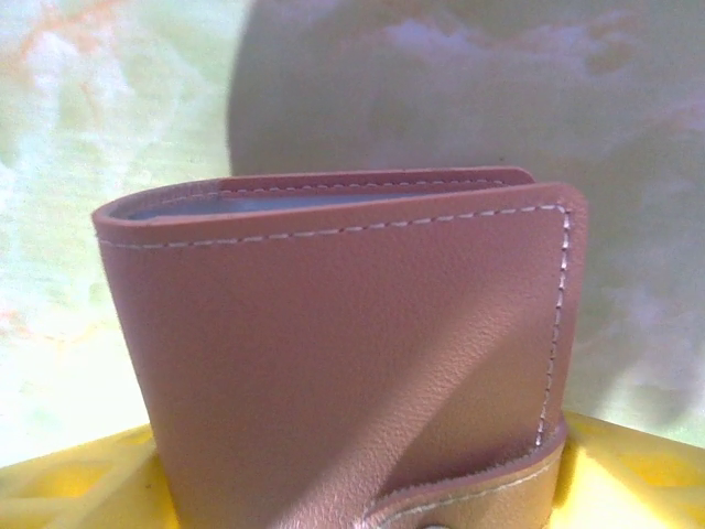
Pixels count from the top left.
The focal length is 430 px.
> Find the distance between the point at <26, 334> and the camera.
10 cm
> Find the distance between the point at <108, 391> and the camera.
10 cm
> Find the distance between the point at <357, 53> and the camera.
7 cm
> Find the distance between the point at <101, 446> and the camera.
8 cm
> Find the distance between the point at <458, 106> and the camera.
8 cm
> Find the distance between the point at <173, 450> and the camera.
6 cm
